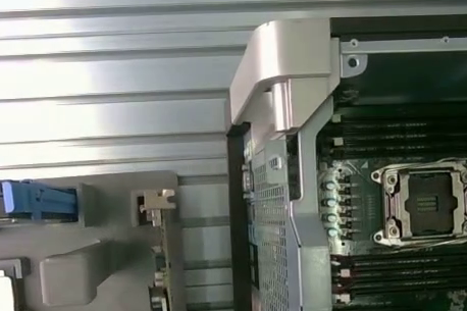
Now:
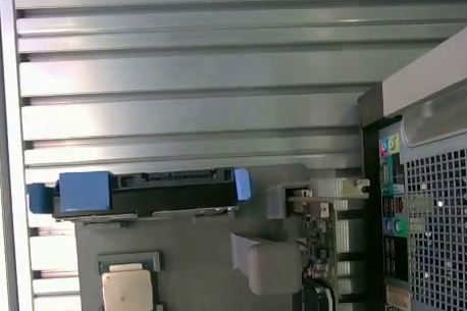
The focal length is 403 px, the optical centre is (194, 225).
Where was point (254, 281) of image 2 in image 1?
[43, 293]
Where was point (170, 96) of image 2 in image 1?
[38, 103]
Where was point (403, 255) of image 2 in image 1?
[257, 263]
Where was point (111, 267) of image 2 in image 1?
out of view
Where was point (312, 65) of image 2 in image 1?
[181, 72]
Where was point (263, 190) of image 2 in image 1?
[129, 197]
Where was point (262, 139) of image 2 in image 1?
[131, 146]
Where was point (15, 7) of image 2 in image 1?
out of view
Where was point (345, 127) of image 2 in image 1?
[215, 134]
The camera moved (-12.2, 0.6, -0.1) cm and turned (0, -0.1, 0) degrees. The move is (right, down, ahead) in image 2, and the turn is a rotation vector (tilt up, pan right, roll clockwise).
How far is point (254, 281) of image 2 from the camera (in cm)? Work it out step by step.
Match in image 1: (43, 293)
Lens distortion: small
Corrected for the turn = (43, 293) rotated by (0, 0.1, 0) degrees = (44, 293)
Shift in x = 44 - 254 = -210 px
Pixels from centre = 44 - 194 = -150 px
Depth = (focal length * move right - pixels from centre * move ahead) / shift = (403 * (-12.2) - (-150) * (-0.1)) / (-210) = (-4916.6 - 15) / (-210) = -4931.6 / (-210) = 23.5 cm
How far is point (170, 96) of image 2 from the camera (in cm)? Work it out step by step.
Match in image 1: (38, 103)
Lens distortion: small
Corrected for the turn = (38, 103) rotated by (0, 0.1, 0) degrees = (39, 103)
Shift in x = 39 - 170 = -131 px
Pixels from centre = 39 - 194 = -155 px
Depth = (focal length * move right - pixels from centre * move ahead) / shift = (403 * (-12.2) - (-155) * (-0.1)) / (-131) = (-4916.6 - 15.5) / (-131) = -4932.1 / (-131) = 37.6 cm
